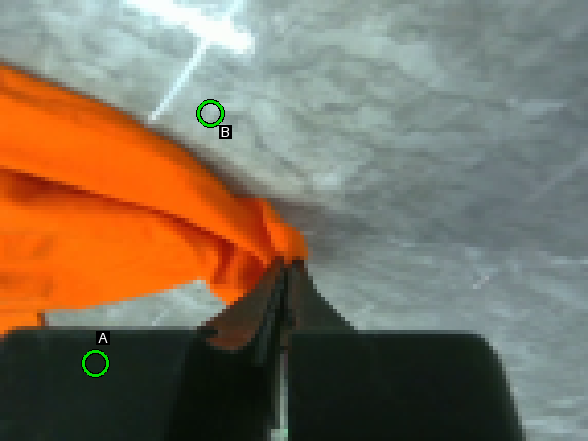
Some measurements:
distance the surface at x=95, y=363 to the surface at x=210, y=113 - 12.4 cm.
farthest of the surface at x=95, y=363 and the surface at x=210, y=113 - The surface at x=210, y=113.
